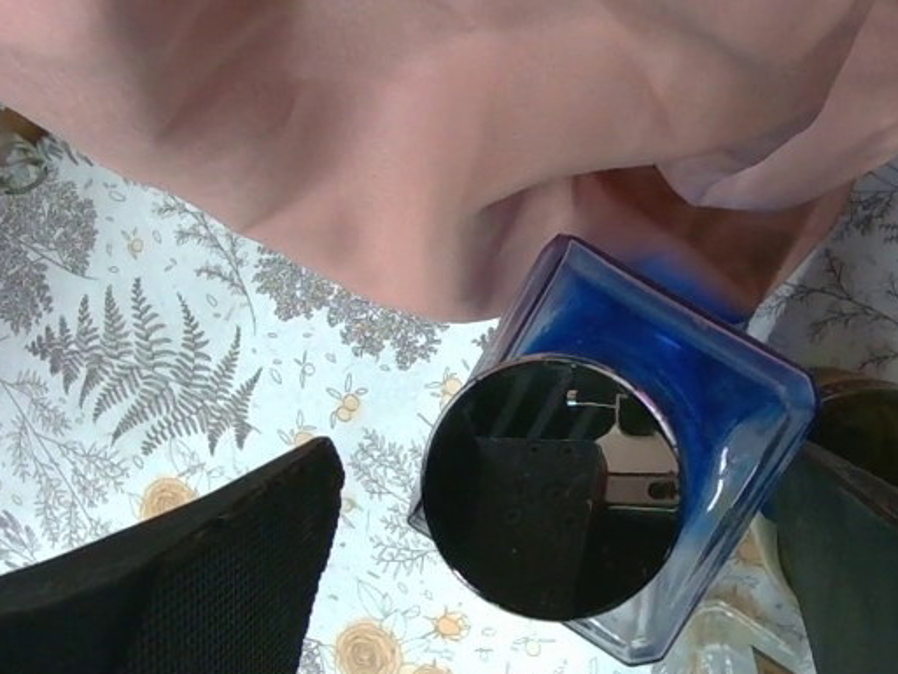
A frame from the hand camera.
Would you say the pink garment @ column 377, row 88 sits to the left of the gripper?
Options: No | Yes

Yes

Would the gripper's fingertips be past the pink garment @ column 377, row 88 after a 7 centimetres push forward?
Options: No | Yes

Yes

